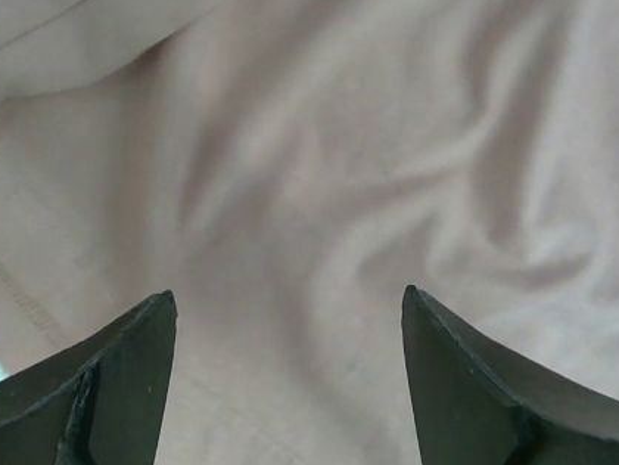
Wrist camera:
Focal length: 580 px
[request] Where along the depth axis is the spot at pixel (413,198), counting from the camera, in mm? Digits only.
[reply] 198
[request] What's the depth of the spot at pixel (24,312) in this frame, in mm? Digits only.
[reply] 193
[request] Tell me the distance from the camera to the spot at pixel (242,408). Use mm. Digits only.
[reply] 217
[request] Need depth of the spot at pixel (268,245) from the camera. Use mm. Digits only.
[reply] 196
